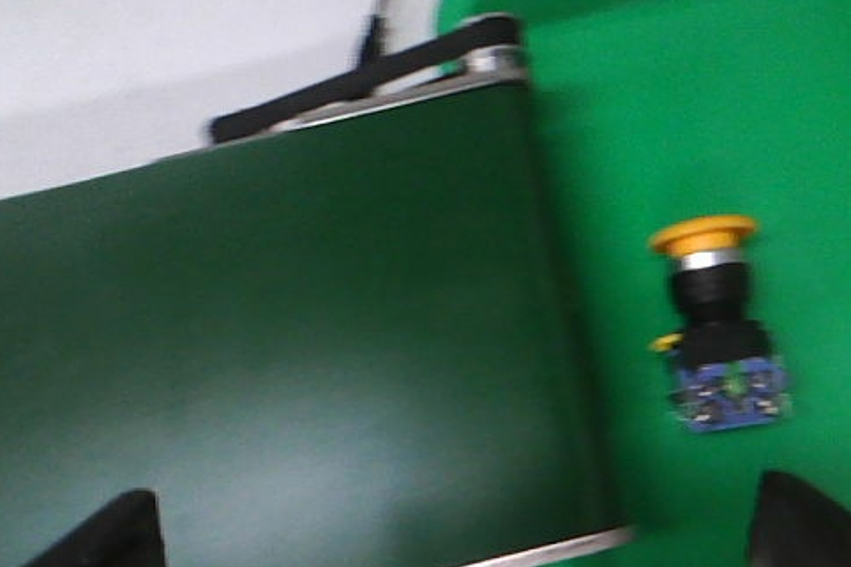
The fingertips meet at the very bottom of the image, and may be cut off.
Measured along the approach axis, the fingertips are short of the green tray located at x=807, y=71 by 27.8 cm.
To bring the tool in line with the green tray located at x=807, y=71, nudge it right.
As shown by the wrist cam, the gripper reaches the green tray located at x=807, y=71 in aim by moving up.
